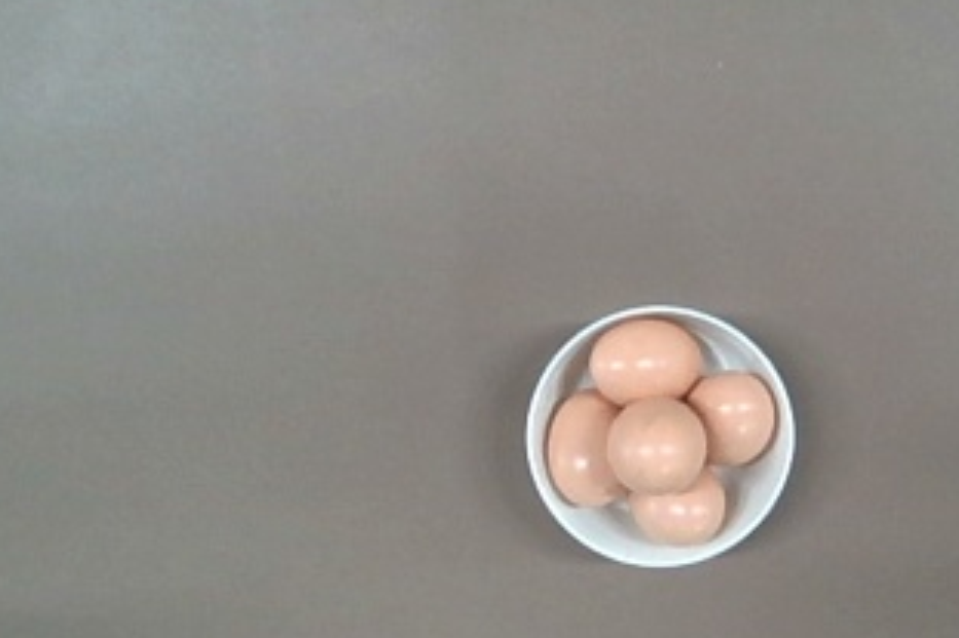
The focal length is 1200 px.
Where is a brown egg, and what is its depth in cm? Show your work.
Pixel: (642, 355)
Opposite edges: (590, 365), (700, 353)
Size in pixels = sqrt((700 - 590)^2 + (365 - 353)^2) = 111 px
Physical size ≈ 5.0 cm
Depth = focal length * physical size / size in pixels = 1200 * 5.0 / 111 = 54.1 cm
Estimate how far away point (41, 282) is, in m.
0.569
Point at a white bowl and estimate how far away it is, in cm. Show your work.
Pixel: (609, 531)
Opposite edges: (525, 436), (794, 436)
Size in pixels = 794 - 525 = 269 px
Physical size ≈ 12.2 cm
Depth = focal length * physical size / size in pixels = 1200 * 12.2 / 269 = 54.4 cm
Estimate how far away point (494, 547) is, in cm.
58.8
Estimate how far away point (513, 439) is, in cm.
57.9
